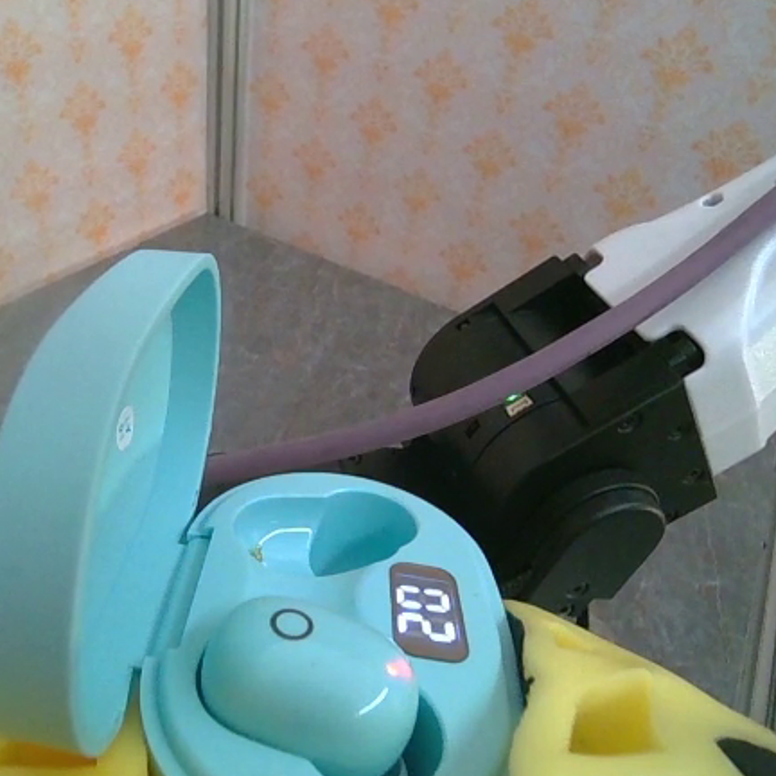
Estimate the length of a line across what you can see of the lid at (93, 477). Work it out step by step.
True size ≈ 4.7 cm
Endpoints: (20, 737), (158, 252)
Size in the image = √((158 − 20)² + (737 − 252)²) = 504 px
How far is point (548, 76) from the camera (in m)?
0.671
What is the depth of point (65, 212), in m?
0.751
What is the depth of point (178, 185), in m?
0.884
